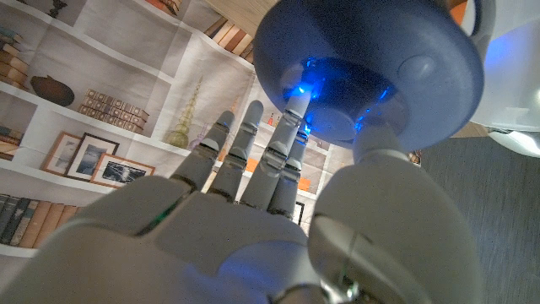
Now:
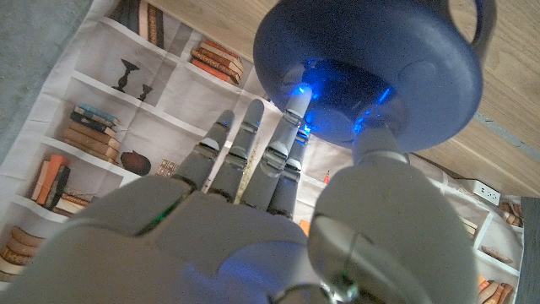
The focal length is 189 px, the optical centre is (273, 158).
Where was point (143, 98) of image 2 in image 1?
[54, 14]
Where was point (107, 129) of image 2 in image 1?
[6, 46]
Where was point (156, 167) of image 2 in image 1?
[81, 97]
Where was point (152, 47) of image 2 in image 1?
out of view
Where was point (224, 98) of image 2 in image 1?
[161, 28]
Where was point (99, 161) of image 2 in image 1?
[1, 85]
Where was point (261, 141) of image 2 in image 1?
[204, 79]
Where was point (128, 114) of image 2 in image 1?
[36, 31]
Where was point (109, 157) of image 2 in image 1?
[13, 80]
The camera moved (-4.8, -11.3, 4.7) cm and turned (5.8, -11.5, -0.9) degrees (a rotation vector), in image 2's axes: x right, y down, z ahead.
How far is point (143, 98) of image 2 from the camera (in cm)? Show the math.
Match in image 1: (54, 14)
Lens distortion: small, but non-square pixels can throw off triangulation
Depth by eye ≈ 50.4 cm
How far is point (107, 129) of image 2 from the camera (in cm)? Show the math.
Match in image 1: (6, 46)
Lens distortion: small, but non-square pixels can throw off triangulation
Depth by eye ≈ 48.0 cm
